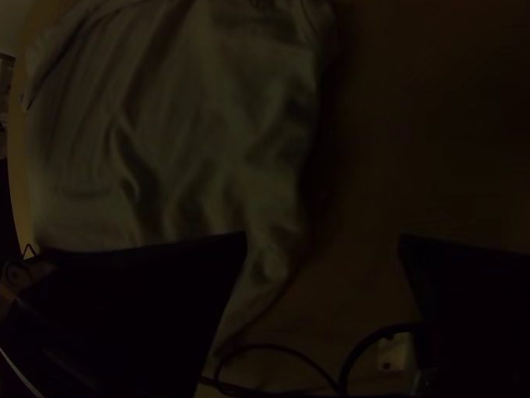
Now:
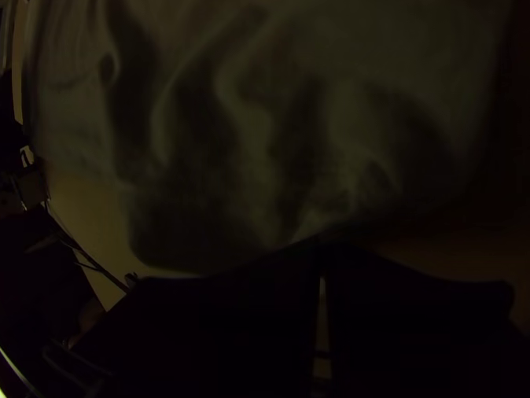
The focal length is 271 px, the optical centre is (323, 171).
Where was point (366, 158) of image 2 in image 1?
[264, 227]
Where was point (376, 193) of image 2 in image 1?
[271, 242]
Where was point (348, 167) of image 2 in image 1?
[258, 232]
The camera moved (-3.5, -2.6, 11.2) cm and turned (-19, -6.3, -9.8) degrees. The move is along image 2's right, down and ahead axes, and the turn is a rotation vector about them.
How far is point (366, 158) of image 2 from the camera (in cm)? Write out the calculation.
Match in image 1: (264, 227)
Lens distortion: small
Corrected for the turn = (264, 227) rotated by (19, 6.3, 9.8) degrees = (294, 128)
Disparity in x = 294 − 366 = -72 px
Pixels from centre = 294 − 323 = -29 px
Depth = (focal length × move right − pixels from centre × move ahead) ÷ disparity = (271 × (-3.5) − (-29) × 11.2) ÷ (-72) = (-948.5 − (-324.8)) ÷ (-72) = -623.7 ÷ (-72) = 8.7 cm
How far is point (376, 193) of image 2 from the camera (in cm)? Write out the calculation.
Match in image 1: (271, 242)
Lens distortion: small
Corrected for the turn = (271, 242) rotated by (19, 6.3, 9.8) degrees = (299, 144)
Disparity in x = 299 − 376 = -77 px
Pixels from centre = 299 − 323 = -24 px
Depth = (focal length × move right − pixels from centre × move ahead) ÷ disparity = (271 × (-3.5) − (-24) × 11.2) ÷ (-77) = (-948.5 − (-268.8)) ÷ (-77) = -679.7 ÷ (-77) = 8.8 cm
